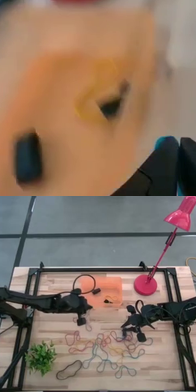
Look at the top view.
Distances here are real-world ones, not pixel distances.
Input: Quick check: how far is the spot at pixel column 105, row 32 from the spot at pixel column 65, row 195?
Output: around 18.5 centimeters
Input: Estimate the camera's range to the spot at pixel column 62, row 125.
Output: around 30.3 centimeters
Input: Camera distance of the spot at pixel column 103, row 45?
Output: around 33.6 centimeters
Input: depth from camera for the spot at pixel column 165, row 74
Output: around 29.8 centimeters
Input: How far is the spot at pixel column 143, row 143 from where the picture was taken?
Output: around 26.1 centimeters
Input: i need the depth for the spot at pixel column 105, row 32
Output: around 31.9 centimeters
Input: What's the camera depth reading for the spot at pixel column 147, row 71?
Output: around 30.7 centimeters
Input: Depth of the spot at pixel column 65, row 195 from the viewer?
Output: around 25.7 centimeters
